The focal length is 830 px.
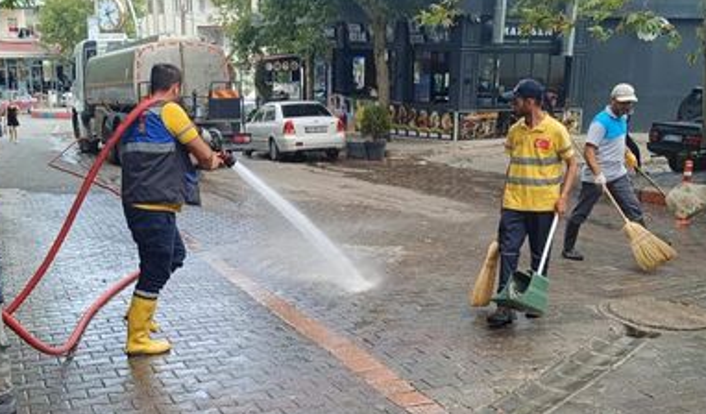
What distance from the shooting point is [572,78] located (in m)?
25.2

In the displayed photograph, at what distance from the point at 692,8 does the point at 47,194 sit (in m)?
19.7

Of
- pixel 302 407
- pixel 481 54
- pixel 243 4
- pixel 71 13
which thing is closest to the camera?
pixel 302 407

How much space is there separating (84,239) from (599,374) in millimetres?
6685

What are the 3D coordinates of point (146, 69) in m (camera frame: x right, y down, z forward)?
(-4.87, -3.24, 19.64)

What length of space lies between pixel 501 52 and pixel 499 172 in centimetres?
771

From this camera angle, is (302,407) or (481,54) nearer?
(302,407)

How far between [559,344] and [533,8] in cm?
962

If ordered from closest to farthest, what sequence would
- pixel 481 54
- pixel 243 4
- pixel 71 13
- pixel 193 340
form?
1. pixel 193 340
2. pixel 481 54
3. pixel 243 4
4. pixel 71 13

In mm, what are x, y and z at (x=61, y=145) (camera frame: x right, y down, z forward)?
(-9395, -1992, 26634)

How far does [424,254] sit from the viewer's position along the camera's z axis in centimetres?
888

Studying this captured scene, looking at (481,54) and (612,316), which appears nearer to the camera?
(612,316)

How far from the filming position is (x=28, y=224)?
11.2m

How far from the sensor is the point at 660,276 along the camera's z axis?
782 centimetres

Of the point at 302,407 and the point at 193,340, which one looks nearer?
the point at 302,407

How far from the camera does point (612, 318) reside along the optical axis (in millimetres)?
6297

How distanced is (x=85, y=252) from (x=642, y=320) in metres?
5.88

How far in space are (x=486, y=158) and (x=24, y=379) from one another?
1614cm

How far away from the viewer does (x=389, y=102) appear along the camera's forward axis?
24530mm

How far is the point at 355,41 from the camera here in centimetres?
2792

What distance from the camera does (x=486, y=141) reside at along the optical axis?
924 inches

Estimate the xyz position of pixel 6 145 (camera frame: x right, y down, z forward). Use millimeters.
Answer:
(-11203, -1997, 26624)

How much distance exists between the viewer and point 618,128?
26.6 ft
